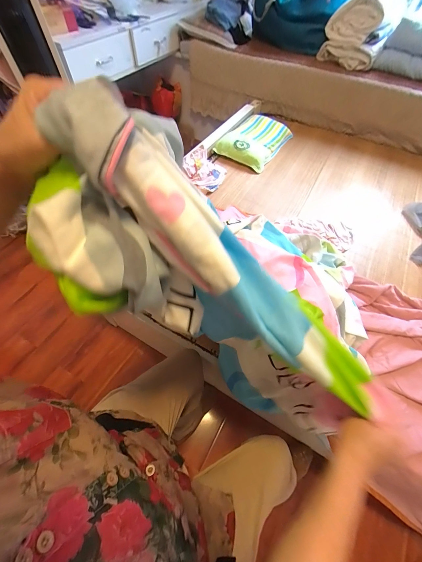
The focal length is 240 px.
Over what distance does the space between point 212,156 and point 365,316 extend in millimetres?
985

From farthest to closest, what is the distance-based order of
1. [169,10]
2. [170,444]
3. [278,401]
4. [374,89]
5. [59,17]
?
1. [169,10]
2. [374,89]
3. [59,17]
4. [278,401]
5. [170,444]

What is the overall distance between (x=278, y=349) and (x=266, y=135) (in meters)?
1.312

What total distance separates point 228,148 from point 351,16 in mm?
887

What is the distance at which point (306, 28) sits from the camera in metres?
1.326

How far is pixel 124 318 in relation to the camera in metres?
1.137

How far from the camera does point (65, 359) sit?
1083mm

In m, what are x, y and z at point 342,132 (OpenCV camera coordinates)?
(0.768, -0.870, 1.390)

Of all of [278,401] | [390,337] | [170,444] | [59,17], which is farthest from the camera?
[59,17]

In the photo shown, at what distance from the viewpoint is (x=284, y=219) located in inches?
39.17

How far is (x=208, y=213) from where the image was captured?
0.239m

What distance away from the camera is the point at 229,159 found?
116.9 centimetres

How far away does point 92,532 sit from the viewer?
0.195 m

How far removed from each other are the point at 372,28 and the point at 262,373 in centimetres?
169.5

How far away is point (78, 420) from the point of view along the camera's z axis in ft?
0.883

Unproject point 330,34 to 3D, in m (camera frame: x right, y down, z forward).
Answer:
(0.618, -1.277, 1.231)

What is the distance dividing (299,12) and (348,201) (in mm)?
1092

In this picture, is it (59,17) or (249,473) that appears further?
(59,17)

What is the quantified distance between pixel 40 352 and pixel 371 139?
2.025 m

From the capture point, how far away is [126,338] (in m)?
1.131

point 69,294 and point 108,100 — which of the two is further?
point 69,294

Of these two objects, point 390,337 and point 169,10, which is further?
point 169,10

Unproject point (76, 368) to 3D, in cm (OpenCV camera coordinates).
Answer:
(-60.3, 39.4, 106.3)
